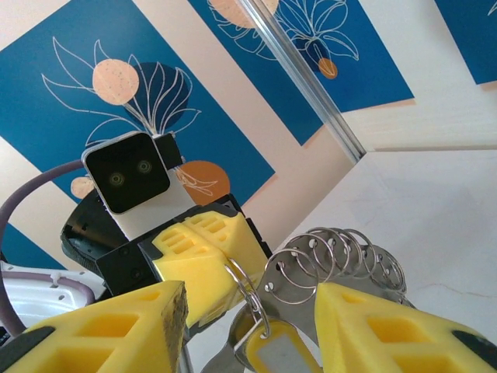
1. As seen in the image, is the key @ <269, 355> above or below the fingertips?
Below.
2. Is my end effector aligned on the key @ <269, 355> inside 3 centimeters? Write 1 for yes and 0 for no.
0
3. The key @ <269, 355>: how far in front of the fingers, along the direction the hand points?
1.1 centimeters forward.
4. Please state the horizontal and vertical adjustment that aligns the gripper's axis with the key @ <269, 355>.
0.8 centimeters right, 4.5 centimeters down.
